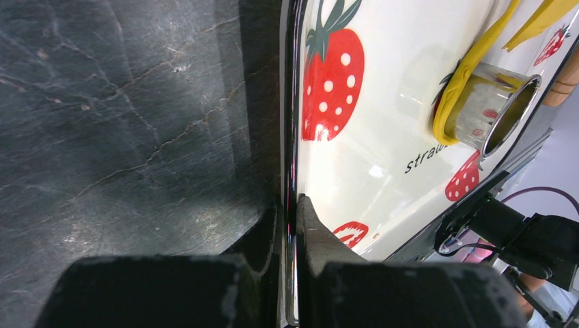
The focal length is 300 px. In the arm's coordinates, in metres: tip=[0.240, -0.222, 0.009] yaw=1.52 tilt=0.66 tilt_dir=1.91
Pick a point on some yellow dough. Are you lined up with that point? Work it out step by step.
Yellow dough: pixel (447, 138)
Spot straight below the gripper: (284, 196)
Offset right in the picture ≈ 0.142 m
Offset up in the picture ≈ -0.012 m, after correcting for the viewing angle (in raw pixels, the point is above the landing spot)
Picture right, in the arm's axes = (cos(yaw), sin(yaw)) = (cos(1.52), sin(1.52)) = (0.051, 0.999)
Picture up, in the arm's axes = (-sin(yaw), cos(yaw)) = (-0.999, 0.051)
Move = offset right * picture right + offset up * picture up = 0.142 * (0.051, 0.999) + (-0.012) * (-0.999, 0.051) = (0.019, 0.141) m
New position = tip + move = (0.240, -0.222) + (0.019, 0.141) = (0.259, -0.081) m
Distance to move = sqrt(0.019^2 + 0.141^2) = 0.142 m
Lined up (within 0.02 m)? 0.142 >= 0.02, so no
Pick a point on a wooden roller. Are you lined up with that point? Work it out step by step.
Wooden roller: pixel (563, 92)
Spot straight below the gripper: (284, 196)
Offset right in the picture ≈ 0.371 m
Offset up in the picture ≈ -0.030 m, after correcting for the viewing angle (in raw pixels, the point is above the landing spot)
Picture right, in the arm's axes = (cos(yaw), sin(yaw)) = (cos(1.52), sin(1.52)) = (0.051, 0.999)
Picture up, in the arm's axes = (-sin(yaw), cos(yaw)) = (-0.999, 0.051)
Move = offset right * picture right + offset up * picture up = 0.371 * (0.051, 0.999) + (-0.030) * (-0.999, 0.051) = (0.049, 0.369) m
New position = tip + move = (0.240, -0.222) + (0.049, 0.369) = (0.289, 0.147) m
Distance to move = sqrt(0.049^2 + 0.369^2) = 0.372 m
Lined up (within 0.02 m)? 0.372 >= 0.02, so no
